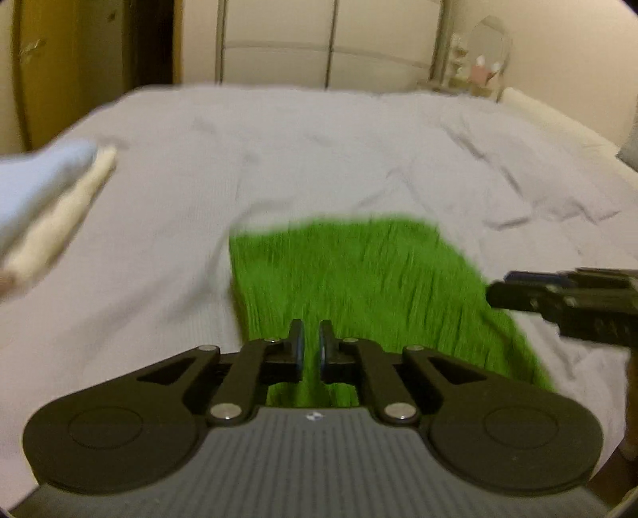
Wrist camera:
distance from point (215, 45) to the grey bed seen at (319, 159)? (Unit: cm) 172.2cm
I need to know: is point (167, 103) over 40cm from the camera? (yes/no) Yes
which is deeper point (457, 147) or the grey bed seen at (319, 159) Point (457, 147)
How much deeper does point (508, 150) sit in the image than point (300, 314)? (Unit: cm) 47.6cm
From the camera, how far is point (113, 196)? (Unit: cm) 35.8cm
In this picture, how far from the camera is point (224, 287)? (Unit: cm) 25.4cm
